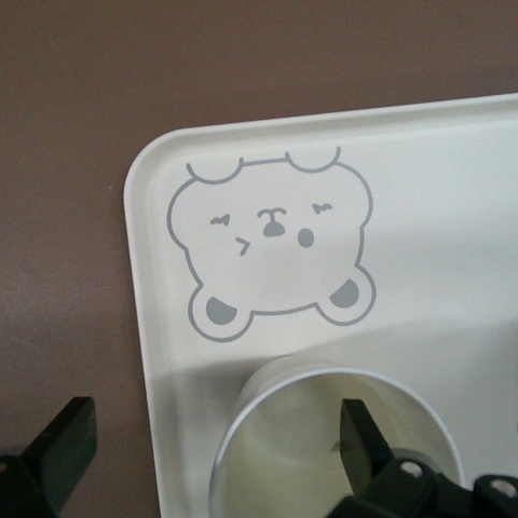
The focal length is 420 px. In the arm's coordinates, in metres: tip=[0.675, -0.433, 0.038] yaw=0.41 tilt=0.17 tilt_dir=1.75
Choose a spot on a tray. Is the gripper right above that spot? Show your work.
Tray: at (403, 242)
Where the gripper would land: (220, 397)
Error right in the image ≈ 0.094 m
Error up in the image ≈ 0.075 m
Image right, in the arm's axes = (cos(yaw), sin(yaw)) = (cos(0.41), sin(0.41)) = (0.917, 0.399)
Image up, in the arm's axes = (-sin(yaw), cos(yaw)) = (-0.399, 0.917)
Move = error right × image right + error up × image up = 0.094 × (0.917, 0.399) + 0.075 × (-0.399, 0.917) = (0.056, 0.106) m
Target = tip + move = (0.675, -0.433) + (0.056, 0.106) = (0.731, -0.327) m
Length of the move = √(0.056² + 0.106²) = 0.120 m
Lined up (within 0.02 m)? 0.120 ≥ 0.02, so no
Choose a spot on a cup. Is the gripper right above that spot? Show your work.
Cup: at (277, 468)
Where the gripper would land: (220, 397)
Error right in the image ≈ 0.026 m
Error up in the image ≈ -0.034 m
Image right, in the arm's axes = (cos(yaw), sin(yaw)) = (cos(0.41), sin(0.41)) = (0.917, 0.399)
Image up, in the arm's axes = (-sin(yaw), cos(yaw)) = (-0.399, 0.917)
Move = error right × image right + error up × image up = 0.026 × (0.917, 0.399) + (-0.034) × (-0.399, 0.917) = (0.037, -0.021) m
Target = tip + move = (0.675, -0.433) + (0.037, -0.021) = (0.712, -0.454) m
Length of the move = √(0.037² + (-0.021)²) = 0.043 m
Lined up (within 0.02 m)? 0.043 ≥ 0.02, so no
